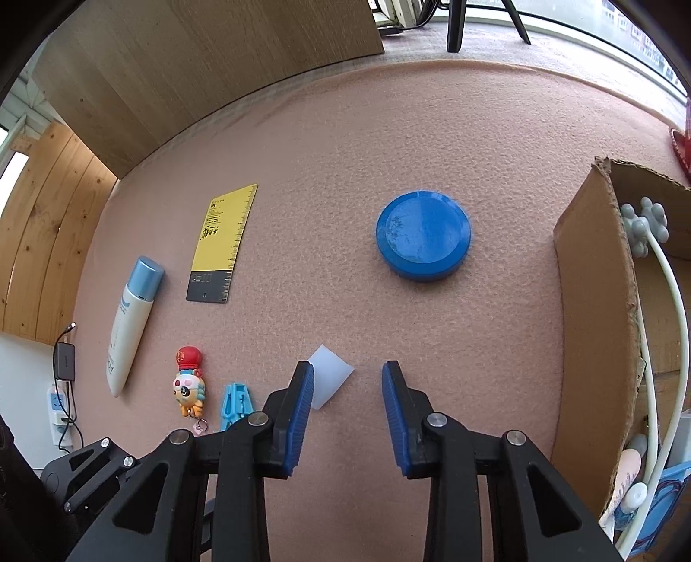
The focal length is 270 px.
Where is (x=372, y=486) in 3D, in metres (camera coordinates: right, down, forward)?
(0.013, 0.096, 0.113)

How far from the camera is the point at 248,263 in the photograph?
17.0 centimetres

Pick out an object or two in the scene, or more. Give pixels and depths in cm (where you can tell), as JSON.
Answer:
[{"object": "small white cap", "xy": [328, 381], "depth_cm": 13.2}, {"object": "open cardboard box", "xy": [595, 311]}, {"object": "blue round lid", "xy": [423, 235], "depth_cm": 12.3}]

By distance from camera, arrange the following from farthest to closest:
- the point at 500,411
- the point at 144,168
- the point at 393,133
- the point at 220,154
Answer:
1. the point at 144,168
2. the point at 220,154
3. the point at 393,133
4. the point at 500,411

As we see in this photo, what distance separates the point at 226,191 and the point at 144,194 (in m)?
0.204

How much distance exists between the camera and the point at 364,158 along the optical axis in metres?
0.162

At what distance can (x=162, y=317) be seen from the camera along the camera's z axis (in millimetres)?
190

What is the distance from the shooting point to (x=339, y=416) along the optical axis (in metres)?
0.128

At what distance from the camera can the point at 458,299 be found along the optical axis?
12.4cm

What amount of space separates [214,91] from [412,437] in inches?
16.22

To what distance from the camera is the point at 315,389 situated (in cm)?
13.2

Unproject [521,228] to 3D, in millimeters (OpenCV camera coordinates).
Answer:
(96, -40, 120)

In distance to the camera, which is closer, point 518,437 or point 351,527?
point 518,437

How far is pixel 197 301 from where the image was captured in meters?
0.178

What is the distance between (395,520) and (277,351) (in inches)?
4.61

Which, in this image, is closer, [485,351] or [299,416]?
[299,416]

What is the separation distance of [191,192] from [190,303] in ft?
0.404

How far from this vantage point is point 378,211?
0.149 m
